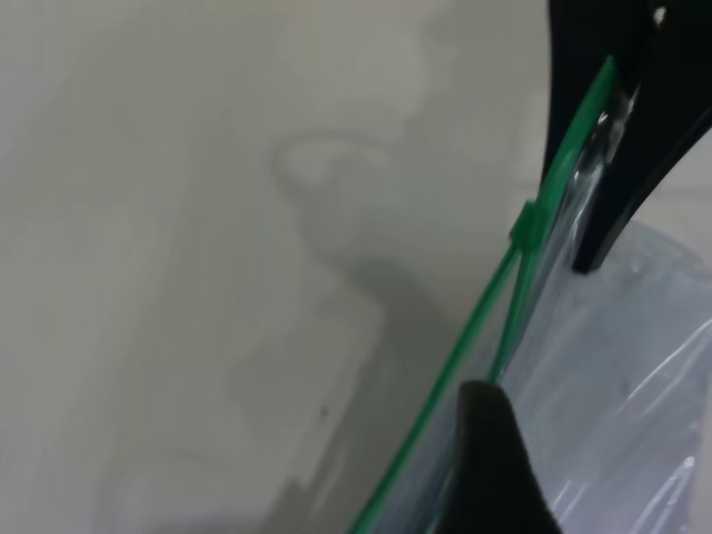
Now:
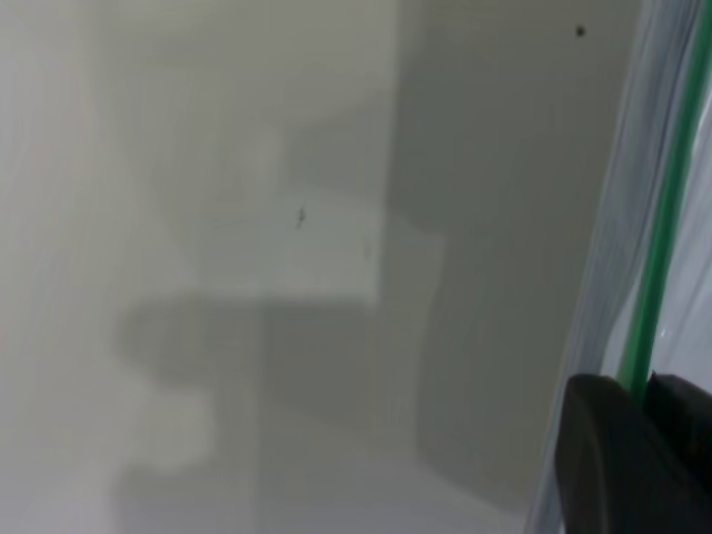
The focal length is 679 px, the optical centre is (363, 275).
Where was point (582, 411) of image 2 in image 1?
on the gripper
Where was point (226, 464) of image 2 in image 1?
out of view
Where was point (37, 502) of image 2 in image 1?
out of view
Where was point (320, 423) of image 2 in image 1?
out of view
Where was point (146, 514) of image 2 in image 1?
out of view
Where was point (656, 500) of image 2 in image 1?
on the gripper
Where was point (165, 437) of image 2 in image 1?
out of view
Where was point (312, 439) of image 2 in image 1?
out of view
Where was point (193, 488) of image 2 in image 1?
out of view
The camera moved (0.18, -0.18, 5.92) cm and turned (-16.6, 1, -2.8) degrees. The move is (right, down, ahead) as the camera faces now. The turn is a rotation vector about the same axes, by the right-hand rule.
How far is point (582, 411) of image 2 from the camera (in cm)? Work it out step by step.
Same point in image 1: it moves with the camera, so can't triangulate
Estimated depth ~ 11.2 cm
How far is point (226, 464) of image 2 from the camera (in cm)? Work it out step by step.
Same point in image 1: out of view, so can't triangulate
Estimated depth ~ 26.3 cm
